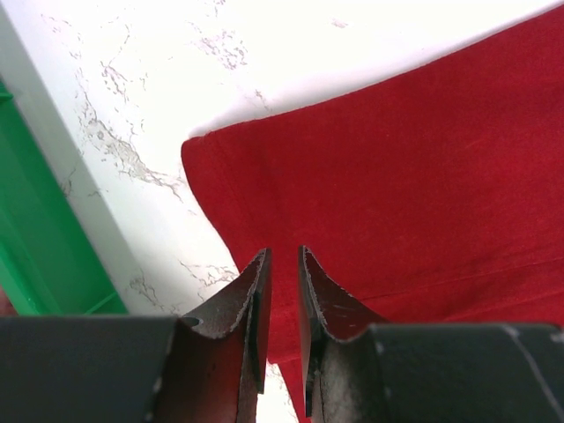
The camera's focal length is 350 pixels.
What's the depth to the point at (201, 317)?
7.6cm
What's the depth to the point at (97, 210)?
20.8cm
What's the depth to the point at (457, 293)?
18.2cm
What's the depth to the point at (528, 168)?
16.1cm
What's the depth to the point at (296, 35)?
16.3cm
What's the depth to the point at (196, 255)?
20.5cm
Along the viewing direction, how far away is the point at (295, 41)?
16.4cm
